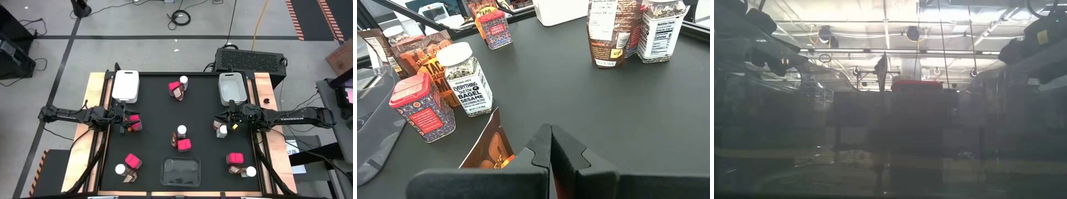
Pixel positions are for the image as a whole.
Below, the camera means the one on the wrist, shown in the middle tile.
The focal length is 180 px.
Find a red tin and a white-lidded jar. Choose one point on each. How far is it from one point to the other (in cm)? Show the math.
Red tin: pixel (422, 108), depth ≈ 22.9 cm
White-lidded jar: pixel (469, 81), depth ≈ 24.5 cm
Offset across the image ≈ 6.6 cm
Depth offset = 24.5 - 22.9 = 1.6 cm
Total distance = sqrt(offset across the image^2 + depth offset^2) = sqrt(6.6^2 + 1.6^2) = 6.8 cm
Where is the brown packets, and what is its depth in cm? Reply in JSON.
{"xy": [427, 65], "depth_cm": 27.0}
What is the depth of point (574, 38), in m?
0.43
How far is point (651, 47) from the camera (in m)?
0.28
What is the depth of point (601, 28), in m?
0.29
